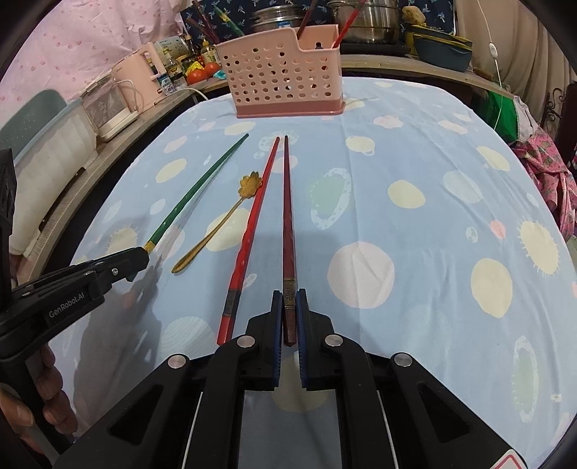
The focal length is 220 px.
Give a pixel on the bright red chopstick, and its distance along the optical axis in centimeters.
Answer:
(252, 231), 17.8 centimeters

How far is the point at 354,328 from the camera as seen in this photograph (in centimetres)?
12.3

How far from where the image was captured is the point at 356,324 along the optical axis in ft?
0.41

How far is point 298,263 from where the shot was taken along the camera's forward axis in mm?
156

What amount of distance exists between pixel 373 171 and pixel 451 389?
192 millimetres

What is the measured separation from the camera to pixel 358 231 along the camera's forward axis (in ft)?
0.53

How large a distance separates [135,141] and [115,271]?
448 millimetres

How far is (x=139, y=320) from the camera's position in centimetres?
15.0

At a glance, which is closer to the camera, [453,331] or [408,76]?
[453,331]

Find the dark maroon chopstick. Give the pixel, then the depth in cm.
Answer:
(287, 217), 17.8 cm

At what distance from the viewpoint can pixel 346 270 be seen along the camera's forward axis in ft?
0.48

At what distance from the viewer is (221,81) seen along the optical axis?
597 millimetres

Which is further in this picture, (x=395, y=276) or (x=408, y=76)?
(x=408, y=76)

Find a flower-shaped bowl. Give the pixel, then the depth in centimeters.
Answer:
(249, 185), 20.5 centimeters

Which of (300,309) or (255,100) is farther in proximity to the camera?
(255,100)

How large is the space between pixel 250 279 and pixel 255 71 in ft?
0.99

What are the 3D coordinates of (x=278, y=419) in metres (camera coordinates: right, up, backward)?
(-0.007, -0.101, -0.098)

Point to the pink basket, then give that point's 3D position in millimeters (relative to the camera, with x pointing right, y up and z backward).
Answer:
[281,72], at (-12, 245, -254)

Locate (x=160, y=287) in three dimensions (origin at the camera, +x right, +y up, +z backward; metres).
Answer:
(-0.111, -0.038, -0.166)

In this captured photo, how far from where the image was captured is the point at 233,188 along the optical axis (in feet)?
0.72

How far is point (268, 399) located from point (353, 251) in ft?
0.37
